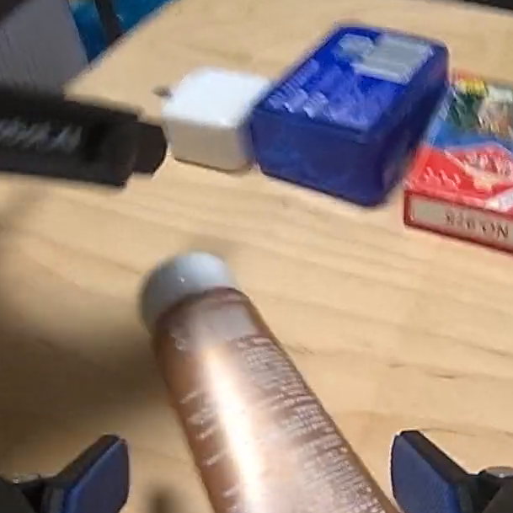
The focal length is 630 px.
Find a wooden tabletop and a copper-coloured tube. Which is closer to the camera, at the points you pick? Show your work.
Wooden tabletop: pixel (424, 310), depth ≈ 21.3 cm
Copper-coloured tube: pixel (280, 462), depth ≈ 16.1 cm
Depths: 16.1 < 21.3
Closer to the camera: copper-coloured tube
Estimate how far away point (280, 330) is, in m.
0.217
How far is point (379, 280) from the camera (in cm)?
22.5
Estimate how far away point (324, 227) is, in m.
0.244
